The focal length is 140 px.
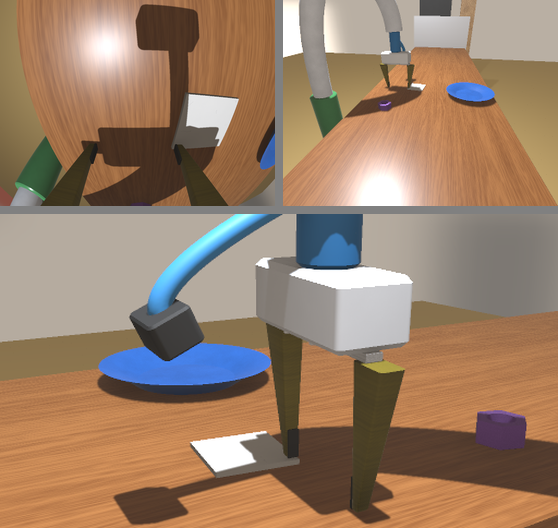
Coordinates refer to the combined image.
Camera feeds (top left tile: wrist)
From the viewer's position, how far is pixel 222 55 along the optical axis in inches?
4.15

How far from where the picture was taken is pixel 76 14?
0.286 feet

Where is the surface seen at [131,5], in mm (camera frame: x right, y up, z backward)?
(-4, 75, -87)

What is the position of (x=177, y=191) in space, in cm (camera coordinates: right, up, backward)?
(7.2, -15.8, -20.2)

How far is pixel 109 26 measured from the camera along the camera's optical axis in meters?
0.09

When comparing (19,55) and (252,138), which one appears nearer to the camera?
(252,138)

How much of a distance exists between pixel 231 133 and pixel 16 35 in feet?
4.64

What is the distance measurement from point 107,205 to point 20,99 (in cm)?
133.0

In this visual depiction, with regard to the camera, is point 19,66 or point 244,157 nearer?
point 244,157

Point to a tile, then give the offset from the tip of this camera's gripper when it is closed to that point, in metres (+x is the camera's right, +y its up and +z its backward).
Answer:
[204, 120], offset (0.070, 0.030, 0.012)

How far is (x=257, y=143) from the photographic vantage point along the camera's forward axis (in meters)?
0.17

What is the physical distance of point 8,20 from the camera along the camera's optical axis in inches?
25.72

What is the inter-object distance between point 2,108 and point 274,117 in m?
1.95

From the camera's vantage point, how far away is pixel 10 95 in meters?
0.96

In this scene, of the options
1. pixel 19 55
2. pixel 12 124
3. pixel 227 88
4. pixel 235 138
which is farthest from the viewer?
pixel 12 124

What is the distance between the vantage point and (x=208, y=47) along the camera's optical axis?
10.2cm

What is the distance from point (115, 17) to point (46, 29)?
2.49 inches

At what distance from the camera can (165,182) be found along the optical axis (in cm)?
18.4
